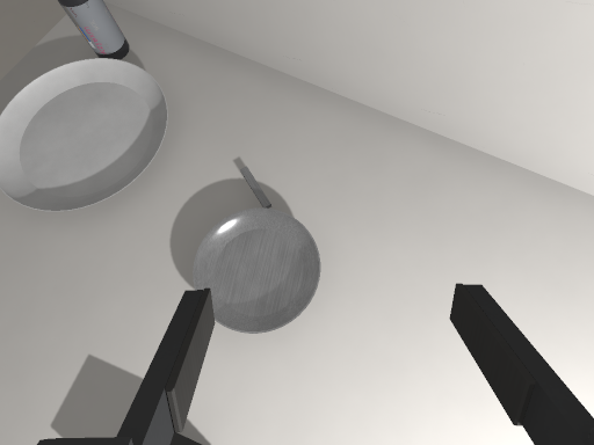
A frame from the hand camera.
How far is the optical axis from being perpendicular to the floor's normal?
68 degrees
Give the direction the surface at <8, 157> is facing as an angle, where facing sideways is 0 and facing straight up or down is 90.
62 degrees
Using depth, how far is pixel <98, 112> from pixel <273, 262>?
32 cm
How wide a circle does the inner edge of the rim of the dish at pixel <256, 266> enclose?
13 cm
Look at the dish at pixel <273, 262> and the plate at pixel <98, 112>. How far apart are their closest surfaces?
12 cm
